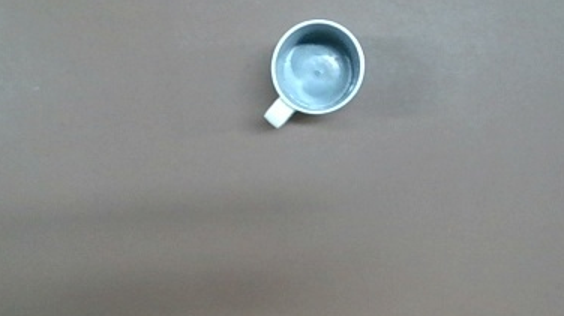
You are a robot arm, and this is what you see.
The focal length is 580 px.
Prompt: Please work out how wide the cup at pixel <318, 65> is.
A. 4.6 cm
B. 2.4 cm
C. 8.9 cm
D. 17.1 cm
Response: C

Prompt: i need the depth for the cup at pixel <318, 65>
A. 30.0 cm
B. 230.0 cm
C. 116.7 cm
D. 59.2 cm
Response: D

